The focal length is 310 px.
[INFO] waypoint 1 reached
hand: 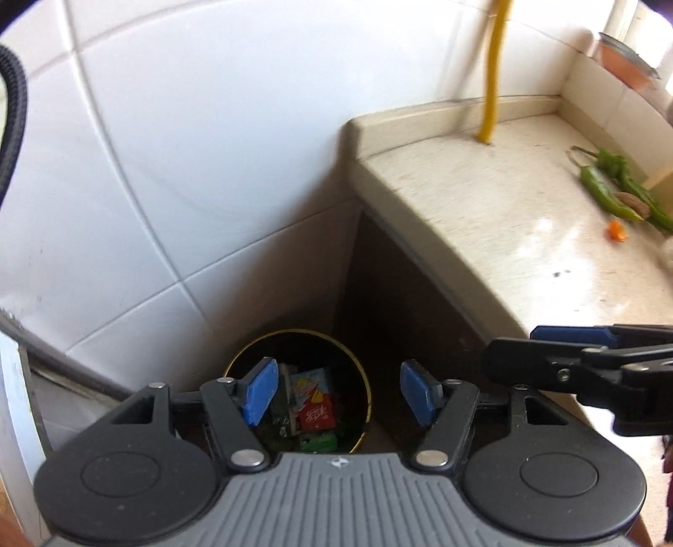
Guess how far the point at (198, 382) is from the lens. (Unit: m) 0.476 m
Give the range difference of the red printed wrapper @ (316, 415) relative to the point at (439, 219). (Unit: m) 0.228 m
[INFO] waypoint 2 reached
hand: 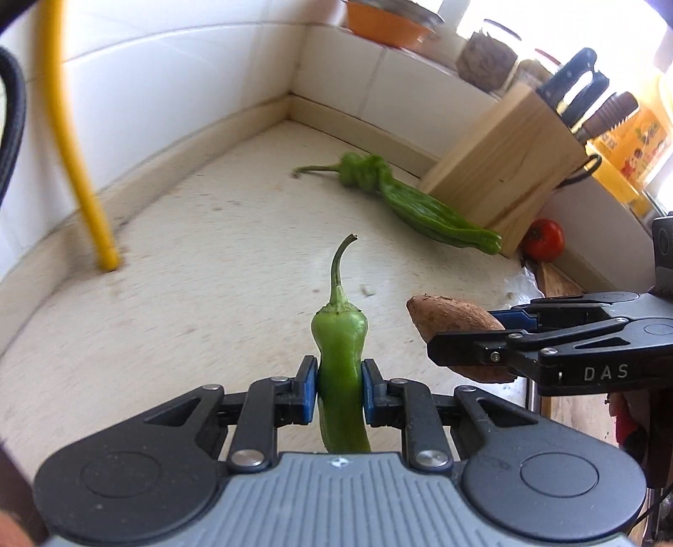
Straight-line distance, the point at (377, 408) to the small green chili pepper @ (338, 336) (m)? 0.036 m
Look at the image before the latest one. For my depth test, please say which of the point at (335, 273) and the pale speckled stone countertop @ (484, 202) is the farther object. The point at (335, 273)
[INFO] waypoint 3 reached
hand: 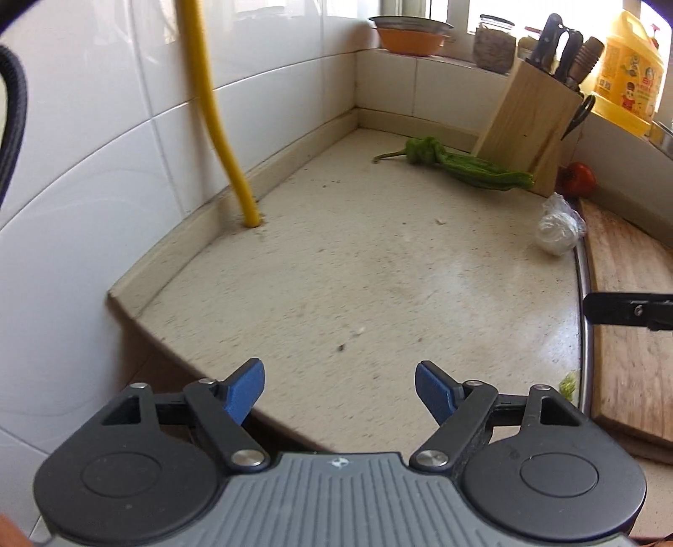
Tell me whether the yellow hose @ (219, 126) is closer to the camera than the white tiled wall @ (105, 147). No
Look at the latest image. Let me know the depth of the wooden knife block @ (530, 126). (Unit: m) 0.364 m
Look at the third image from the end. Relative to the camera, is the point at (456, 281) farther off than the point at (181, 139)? Yes
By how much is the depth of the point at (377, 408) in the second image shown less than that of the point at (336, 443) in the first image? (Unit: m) 0.387 m
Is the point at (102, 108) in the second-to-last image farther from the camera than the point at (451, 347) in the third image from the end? No
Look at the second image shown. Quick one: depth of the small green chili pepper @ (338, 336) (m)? 0.123 m
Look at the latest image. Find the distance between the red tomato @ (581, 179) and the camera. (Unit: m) 0.391 m
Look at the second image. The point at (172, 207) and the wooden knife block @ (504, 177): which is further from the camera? The wooden knife block @ (504, 177)
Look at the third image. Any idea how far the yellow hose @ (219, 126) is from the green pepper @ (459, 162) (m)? 0.337 m
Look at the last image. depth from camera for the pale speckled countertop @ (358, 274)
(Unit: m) 0.319 m
